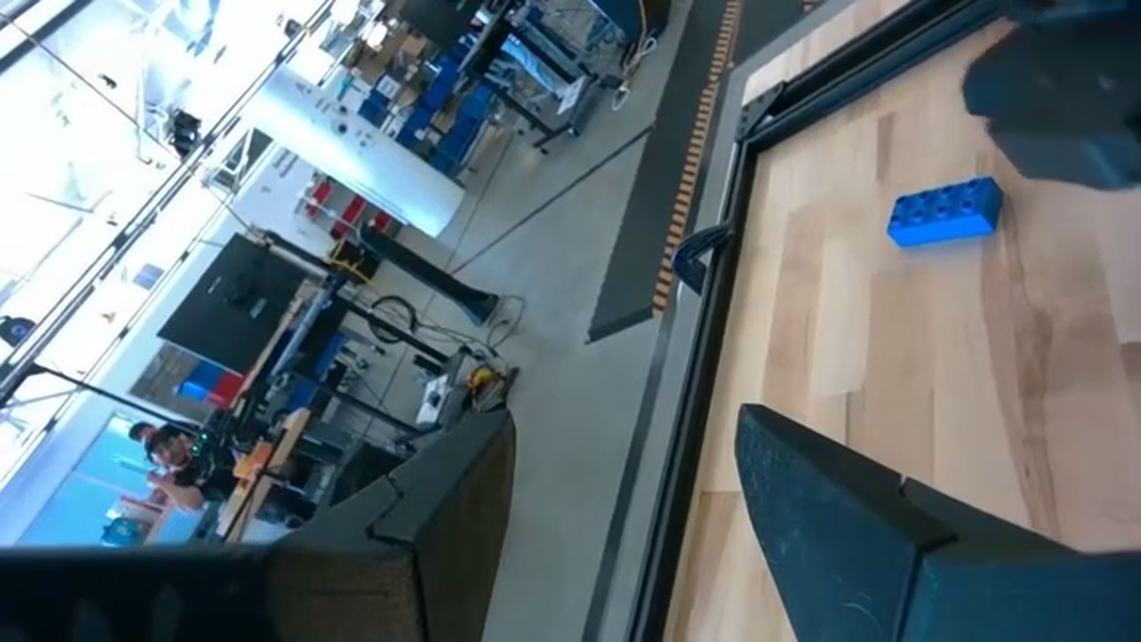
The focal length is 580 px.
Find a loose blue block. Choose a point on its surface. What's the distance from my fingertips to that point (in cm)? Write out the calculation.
Where the fingertips would meet: at (629, 427), depth ≈ 11.0 cm
Loose blue block: at (943, 211), depth ≈ 38.6 cm
Ahead = object depth - fingertip depth = 38.6 - 11.0 = 27.6 cm
Right of the fingertips ≈ 23.8 cm
Down from the fingertips ≈ -9.7 cm
Distance = √(ahead² + right² + down²) = √(27.6² + 23.8² + (-9.7)²) = 37.7 cm
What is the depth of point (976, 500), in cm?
30.0
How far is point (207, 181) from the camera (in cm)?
455.6
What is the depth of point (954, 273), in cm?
37.8
